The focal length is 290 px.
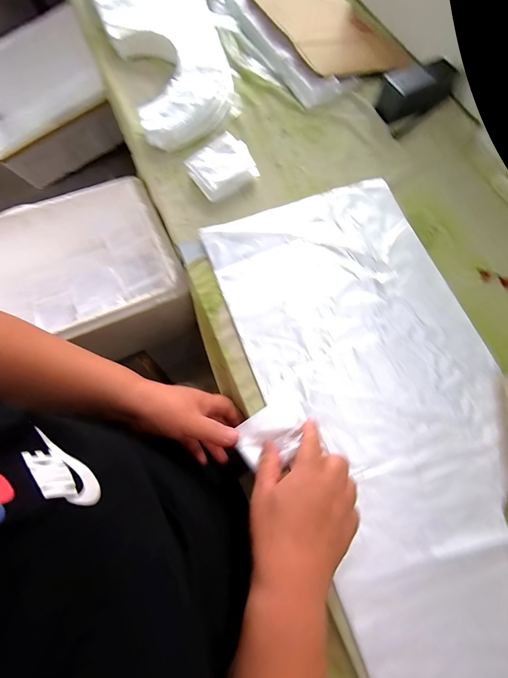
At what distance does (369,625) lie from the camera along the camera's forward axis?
0.295 metres

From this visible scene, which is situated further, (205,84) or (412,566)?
(205,84)

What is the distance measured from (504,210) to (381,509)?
0.485 m

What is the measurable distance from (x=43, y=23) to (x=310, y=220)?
4.393 ft

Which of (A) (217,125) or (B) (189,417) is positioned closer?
(B) (189,417)

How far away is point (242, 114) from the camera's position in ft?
1.711

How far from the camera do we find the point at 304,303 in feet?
1.324

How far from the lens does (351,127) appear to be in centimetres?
50.8

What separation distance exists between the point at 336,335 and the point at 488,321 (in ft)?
0.702

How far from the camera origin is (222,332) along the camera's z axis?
1.276 feet

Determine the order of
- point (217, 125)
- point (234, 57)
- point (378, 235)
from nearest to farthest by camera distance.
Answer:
point (378, 235), point (217, 125), point (234, 57)

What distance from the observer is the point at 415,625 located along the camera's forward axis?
0.302 metres

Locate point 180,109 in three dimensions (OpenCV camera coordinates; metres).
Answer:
(-0.119, -0.371, 0.472)

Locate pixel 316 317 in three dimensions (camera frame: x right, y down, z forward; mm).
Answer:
(85, -29, 398)

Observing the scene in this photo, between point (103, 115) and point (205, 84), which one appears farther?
point (103, 115)

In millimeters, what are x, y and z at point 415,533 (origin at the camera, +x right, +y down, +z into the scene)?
(179, 214, 322)

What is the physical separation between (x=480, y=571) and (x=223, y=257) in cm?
48.0

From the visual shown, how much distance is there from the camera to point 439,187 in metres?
0.468

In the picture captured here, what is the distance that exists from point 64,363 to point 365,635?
408 millimetres

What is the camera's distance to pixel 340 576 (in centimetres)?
30.9

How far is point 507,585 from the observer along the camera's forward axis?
1.002ft

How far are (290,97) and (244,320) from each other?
1.473 feet

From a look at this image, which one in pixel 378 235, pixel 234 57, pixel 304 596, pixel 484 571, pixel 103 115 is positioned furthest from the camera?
pixel 103 115
